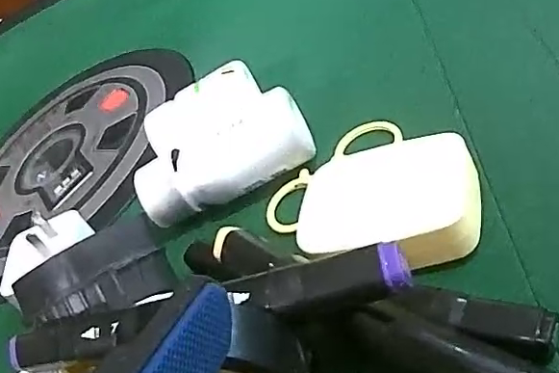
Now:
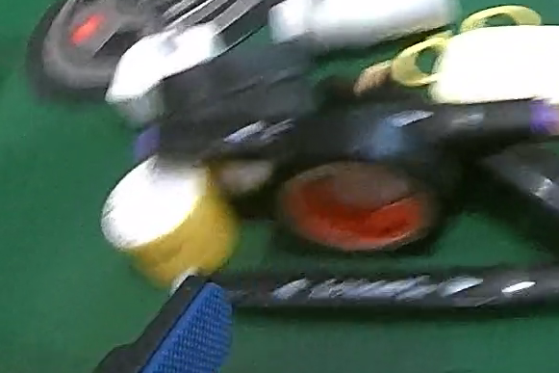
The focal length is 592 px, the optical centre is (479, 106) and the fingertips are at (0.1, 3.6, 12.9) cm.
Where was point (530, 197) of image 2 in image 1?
[409, 354]
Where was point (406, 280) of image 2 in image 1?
out of view
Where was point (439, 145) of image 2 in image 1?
[281, 320]
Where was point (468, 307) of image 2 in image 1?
out of view
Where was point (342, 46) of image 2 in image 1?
[210, 203]
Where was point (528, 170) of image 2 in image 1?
[403, 320]
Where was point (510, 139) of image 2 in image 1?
[366, 295]
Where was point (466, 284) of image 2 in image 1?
out of view
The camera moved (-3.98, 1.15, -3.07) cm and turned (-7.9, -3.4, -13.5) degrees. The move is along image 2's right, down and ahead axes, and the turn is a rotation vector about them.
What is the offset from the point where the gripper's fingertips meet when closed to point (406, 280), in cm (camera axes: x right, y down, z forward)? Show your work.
Same point in image 1: out of view, so can't triangulate
Estimated depth ≈ 17.4 cm
Right of the camera ≈ -2.2 cm
Down from the camera ≈ 5.3 cm
Offset = (right, down, depth) - fingertips = (-2.2, 5.3, 17.4) - (0.1, 3.6, 12.9) = (-2.3, 1.7, 4.5) cm
Between the fingers? no
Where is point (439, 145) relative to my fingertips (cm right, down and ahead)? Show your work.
Same point in image 1: (281, 320)
Lens distortion: too large to triangulate
Estimated depth ≈ 18.6 cm
Right of the camera = (x - centre x) · depth / focal length = (439 - 479) · 18.6 / 592 = -1.3 cm
Down from the camera = (y - centre y) · depth / focal length = (145 - 106) · 18.6 / 592 = 1.2 cm
Offset = (right, down, depth) - fingertips = (-1.3, 1.2, 18.6) - (0.1, 3.6, 12.9) = (-1.4, -2.4, 5.7) cm
Between the fingers? no
